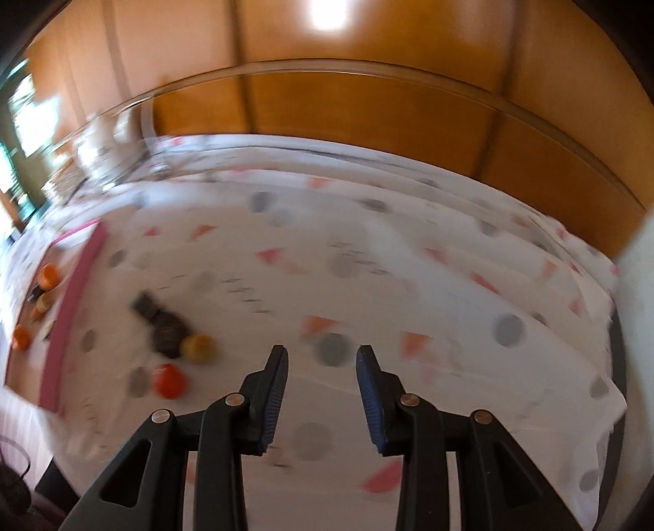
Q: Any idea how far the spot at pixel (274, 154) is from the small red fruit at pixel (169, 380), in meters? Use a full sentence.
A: distance from the spot at pixel (274, 154) to the small red fruit at pixel (169, 380) is roughly 0.337 meters
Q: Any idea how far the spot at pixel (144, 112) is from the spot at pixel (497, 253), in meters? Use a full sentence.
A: distance from the spot at pixel (144, 112) to the spot at pixel (497, 253) is roughly 0.735 meters
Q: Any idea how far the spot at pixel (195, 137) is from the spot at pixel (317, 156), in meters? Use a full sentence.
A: distance from the spot at pixel (195, 137) to the spot at pixel (317, 156) is roughly 0.273 meters
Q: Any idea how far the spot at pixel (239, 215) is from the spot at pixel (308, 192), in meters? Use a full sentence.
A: distance from the spot at pixel (239, 215) to the spot at pixel (308, 192) is roughly 0.091 meters
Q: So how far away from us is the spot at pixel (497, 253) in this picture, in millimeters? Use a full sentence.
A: The distance from the camera to the spot at pixel (497, 253) is 233 millimeters.
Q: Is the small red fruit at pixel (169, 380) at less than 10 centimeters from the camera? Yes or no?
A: No
